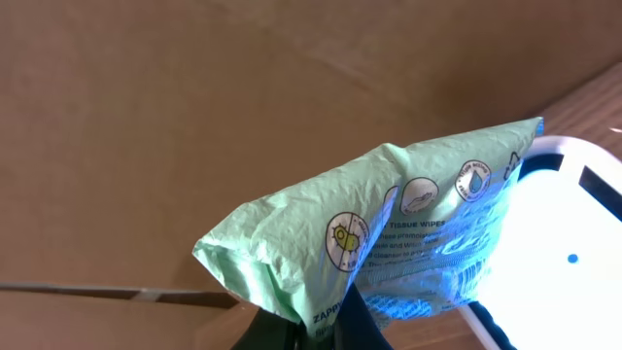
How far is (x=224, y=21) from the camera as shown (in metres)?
0.16

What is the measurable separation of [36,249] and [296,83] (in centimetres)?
43.5

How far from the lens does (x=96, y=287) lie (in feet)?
2.10

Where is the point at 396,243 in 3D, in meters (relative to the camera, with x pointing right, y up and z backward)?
(0.025, -0.021, -0.095)

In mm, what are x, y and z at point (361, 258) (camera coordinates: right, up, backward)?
(12, -20, -76)

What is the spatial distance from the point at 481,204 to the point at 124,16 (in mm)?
177

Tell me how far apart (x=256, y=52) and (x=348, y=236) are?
0.14 metres

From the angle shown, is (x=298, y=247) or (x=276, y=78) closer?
(x=298, y=247)

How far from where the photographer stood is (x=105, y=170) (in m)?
0.26

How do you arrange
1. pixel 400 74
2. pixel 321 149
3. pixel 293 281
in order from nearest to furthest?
pixel 293 281
pixel 400 74
pixel 321 149

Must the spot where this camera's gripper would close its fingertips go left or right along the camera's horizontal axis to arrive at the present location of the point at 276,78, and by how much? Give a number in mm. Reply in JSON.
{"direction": "left", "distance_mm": 20}

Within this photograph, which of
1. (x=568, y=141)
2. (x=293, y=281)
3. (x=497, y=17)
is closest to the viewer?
(x=293, y=281)

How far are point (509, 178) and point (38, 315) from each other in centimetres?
86.6

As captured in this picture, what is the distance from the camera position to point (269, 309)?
2.66 inches

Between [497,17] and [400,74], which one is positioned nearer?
[497,17]

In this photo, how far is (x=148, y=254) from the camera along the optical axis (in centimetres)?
44.4

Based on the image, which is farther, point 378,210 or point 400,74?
point 400,74

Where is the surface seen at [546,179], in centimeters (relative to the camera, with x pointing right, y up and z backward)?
(9.6, -0.2, -12.8)

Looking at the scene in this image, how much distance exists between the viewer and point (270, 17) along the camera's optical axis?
15.7cm

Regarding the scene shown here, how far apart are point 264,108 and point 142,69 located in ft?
0.24

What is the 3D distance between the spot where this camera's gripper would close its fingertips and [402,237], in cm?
3.2

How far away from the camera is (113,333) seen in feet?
2.25

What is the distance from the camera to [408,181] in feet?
0.28

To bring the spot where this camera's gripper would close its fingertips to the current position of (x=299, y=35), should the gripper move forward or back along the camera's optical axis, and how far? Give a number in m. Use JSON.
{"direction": "forward", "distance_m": 0.071}

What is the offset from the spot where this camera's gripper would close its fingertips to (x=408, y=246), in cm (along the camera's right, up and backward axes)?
(3.1, 1.2, -0.2)

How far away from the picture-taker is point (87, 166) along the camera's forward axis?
0.25 meters

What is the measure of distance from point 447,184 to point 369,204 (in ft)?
0.09
